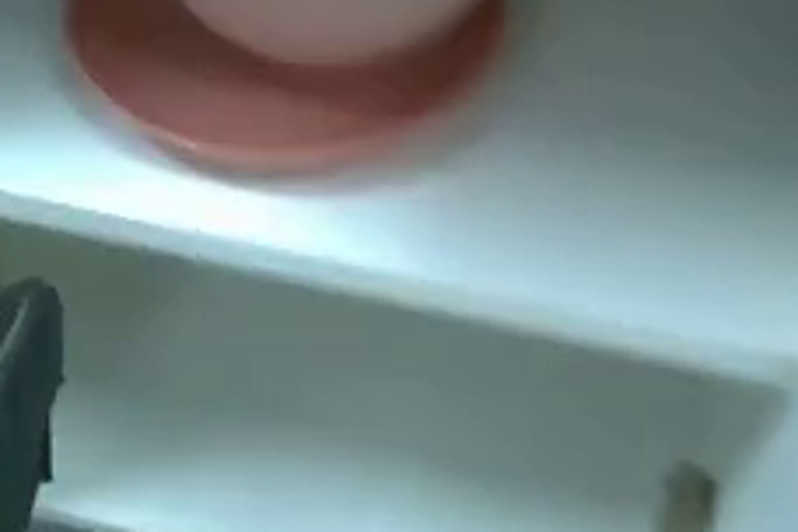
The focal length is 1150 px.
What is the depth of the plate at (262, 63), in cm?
44.5
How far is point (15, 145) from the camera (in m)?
0.430
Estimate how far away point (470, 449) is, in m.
0.670
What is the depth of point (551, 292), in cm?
39.3
